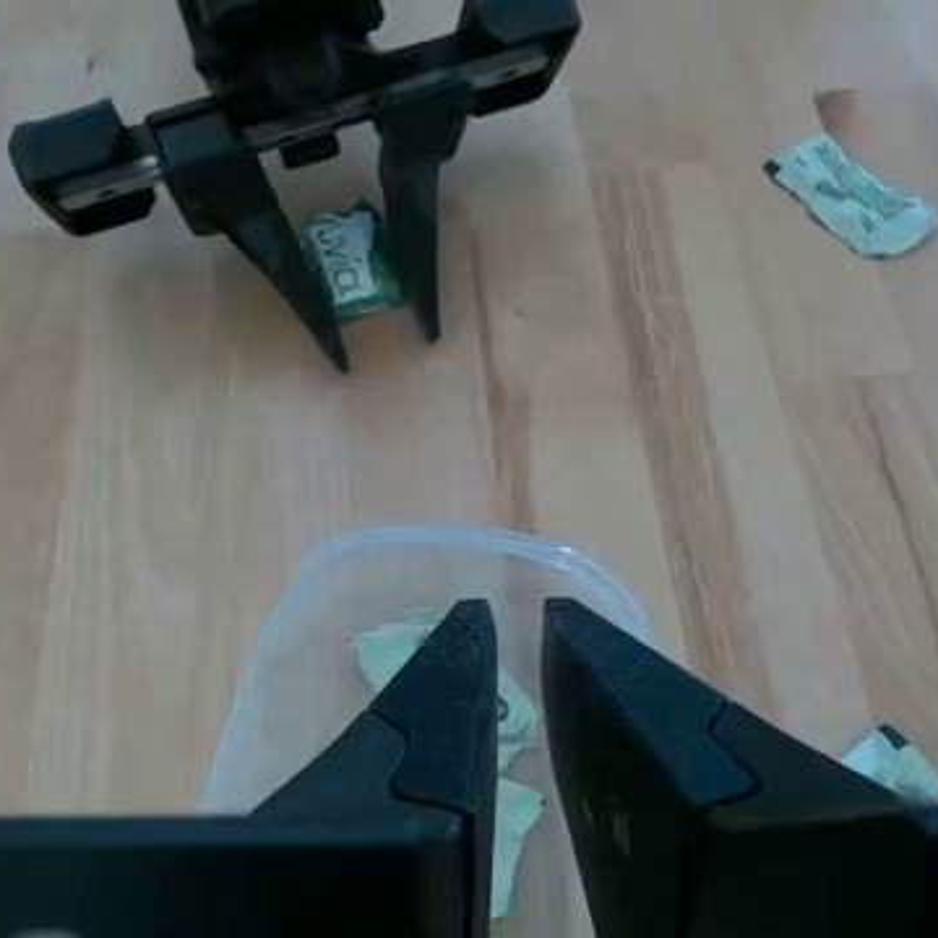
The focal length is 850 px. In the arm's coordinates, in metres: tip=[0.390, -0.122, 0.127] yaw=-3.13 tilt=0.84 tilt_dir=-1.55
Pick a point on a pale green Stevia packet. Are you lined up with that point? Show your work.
Pale green Stevia packet: at (347, 243)
Spot straight below the gripper: (476, 782)
Gap right in the image: about -0.043 m
Gap up in the image: about 0.182 m
Image right, in the arm's axes = (cos(yaw), sin(yaw)) = (cos(-3.13), sin(-3.13)) = (-1.000, -0.012)
Image up, in the arm's axes = (-sin(yaw), cos(yaw)) = (0.012, -1.000)
Move = gap right * image right + gap up * image up = -0.043 * (-1.000, -0.012) + 0.182 * (0.012, -1.000) = (0.045, -0.181) m
Goal = tip + move = (0.390, -0.122) + (0.045, -0.181) = (0.435, -0.303) m
Distance to move = sqrt(0.045^2 + (-0.181)^2) = 0.187 m
Lined up (within 0.02 m)? 0.187 >= 0.02, so no
